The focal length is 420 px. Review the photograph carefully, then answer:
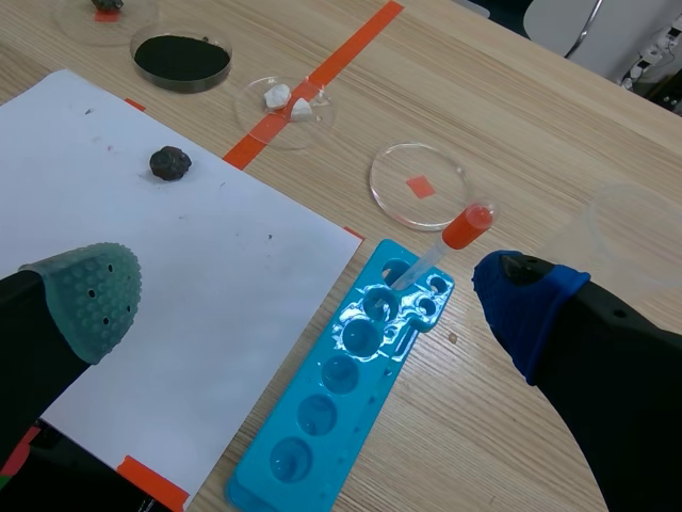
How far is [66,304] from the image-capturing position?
3.35 inches

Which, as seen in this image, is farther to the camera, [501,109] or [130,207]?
[501,109]

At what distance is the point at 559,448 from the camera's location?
0.926 ft

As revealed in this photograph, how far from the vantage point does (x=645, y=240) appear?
304mm

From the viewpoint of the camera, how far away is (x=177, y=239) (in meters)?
0.301

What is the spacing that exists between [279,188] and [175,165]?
8.0cm

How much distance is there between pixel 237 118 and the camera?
0.365 metres

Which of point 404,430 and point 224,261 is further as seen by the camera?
point 224,261

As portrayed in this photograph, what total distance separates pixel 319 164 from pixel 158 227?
13.9cm

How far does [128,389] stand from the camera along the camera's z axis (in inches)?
9.76

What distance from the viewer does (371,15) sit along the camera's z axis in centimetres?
47.8

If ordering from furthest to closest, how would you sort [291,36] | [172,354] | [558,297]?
[291,36] → [172,354] → [558,297]

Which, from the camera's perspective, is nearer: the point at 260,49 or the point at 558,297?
the point at 558,297

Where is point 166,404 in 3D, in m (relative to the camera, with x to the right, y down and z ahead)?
(-0.109, 0.091, 0.248)

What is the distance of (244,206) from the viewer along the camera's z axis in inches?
12.79

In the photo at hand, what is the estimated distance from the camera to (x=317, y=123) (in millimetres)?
381

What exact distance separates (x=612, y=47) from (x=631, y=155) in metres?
1.447

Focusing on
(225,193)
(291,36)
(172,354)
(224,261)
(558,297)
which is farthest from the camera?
(291,36)

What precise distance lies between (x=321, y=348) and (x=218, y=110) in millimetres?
255

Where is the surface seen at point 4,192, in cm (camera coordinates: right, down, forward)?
(-24.4, -4.3, 29.2)

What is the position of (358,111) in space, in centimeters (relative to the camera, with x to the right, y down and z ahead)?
(1.0, -13.6, 39.9)

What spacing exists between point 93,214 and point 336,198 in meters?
0.181

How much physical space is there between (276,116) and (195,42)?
117mm
